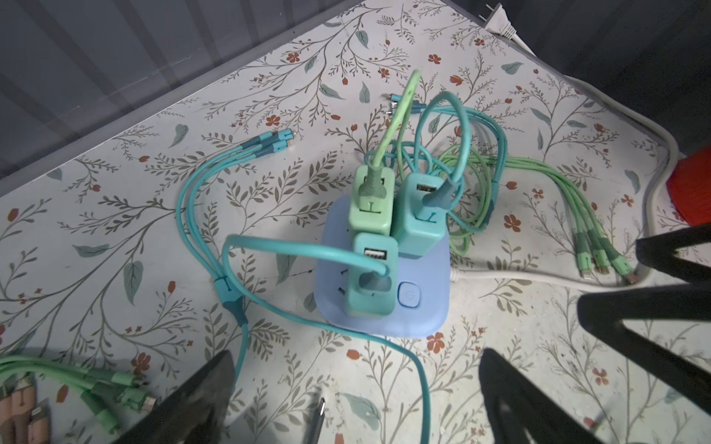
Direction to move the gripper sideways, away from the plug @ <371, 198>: left.
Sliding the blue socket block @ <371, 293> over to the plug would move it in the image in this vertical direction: up.
